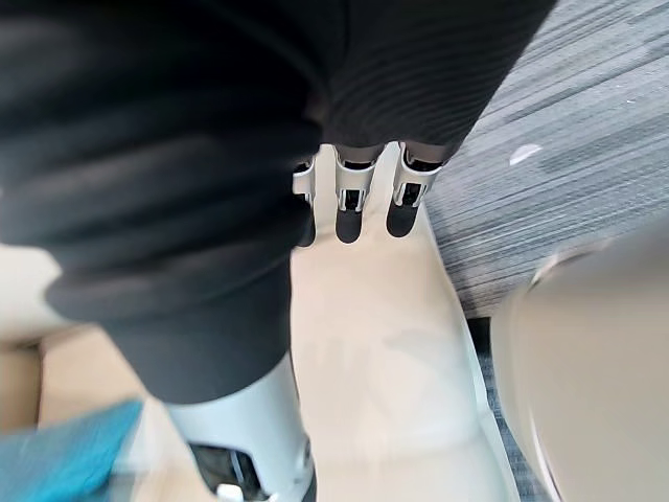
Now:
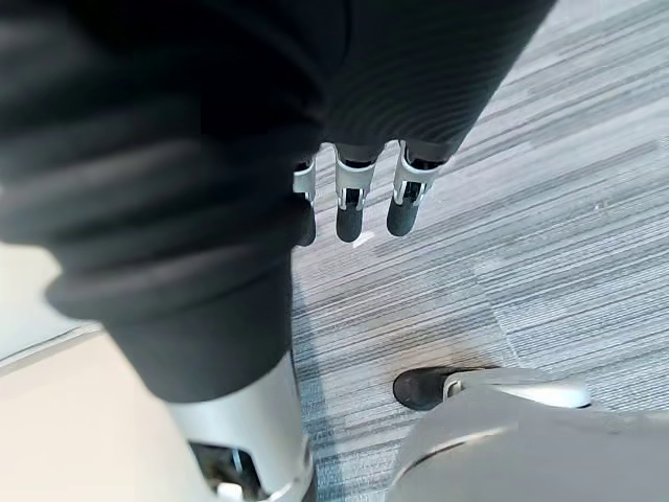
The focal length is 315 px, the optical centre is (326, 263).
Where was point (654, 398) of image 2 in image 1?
out of view
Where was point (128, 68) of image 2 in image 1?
on the gripper
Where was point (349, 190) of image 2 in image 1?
on the gripper
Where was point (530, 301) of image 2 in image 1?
out of view
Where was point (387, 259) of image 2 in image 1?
[587, 161]
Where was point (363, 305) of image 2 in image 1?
[552, 218]
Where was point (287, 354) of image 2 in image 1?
on the gripper
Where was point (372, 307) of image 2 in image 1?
[566, 220]
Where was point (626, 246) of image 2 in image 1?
out of view
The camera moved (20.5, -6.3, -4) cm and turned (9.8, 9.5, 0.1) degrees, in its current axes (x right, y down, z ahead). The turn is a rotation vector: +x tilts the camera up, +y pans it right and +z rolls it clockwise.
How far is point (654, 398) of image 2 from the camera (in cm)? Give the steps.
Match in image 1: out of view, so can't triangulate
Estimated depth: about 45.1 cm
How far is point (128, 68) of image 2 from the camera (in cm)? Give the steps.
Match in image 1: it moves with the camera, so can't triangulate
Estimated depth: about 3.8 cm
